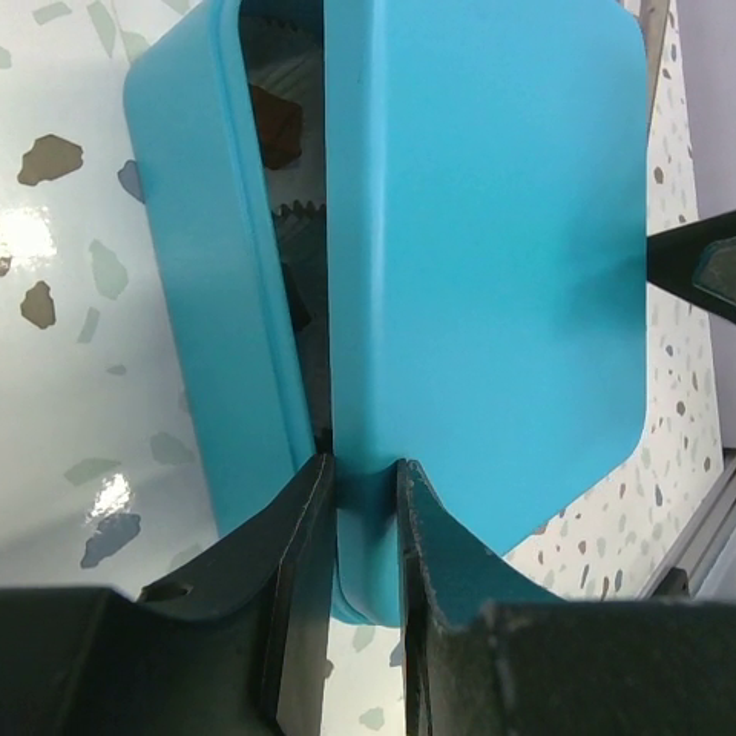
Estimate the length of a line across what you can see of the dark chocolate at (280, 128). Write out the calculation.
True size ≈ 2.3 cm
Edge pixels: (275, 95), (287, 166)
Size in pixels = sqrt((287 - 275)^2 + (166 - 95)^2) = 72 px
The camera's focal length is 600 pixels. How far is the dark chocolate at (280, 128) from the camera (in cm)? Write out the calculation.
Depth = focal length * true size / size in pixels = 600 * 2.3 / 72 = 19.2 cm
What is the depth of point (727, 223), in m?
0.265
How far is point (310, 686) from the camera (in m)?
0.087
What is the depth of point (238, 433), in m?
0.175
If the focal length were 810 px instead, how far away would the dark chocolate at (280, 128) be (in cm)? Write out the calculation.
Depth = focal length * true size / size in pixels = 810 * 2.3 / 72 = 25.9 cm
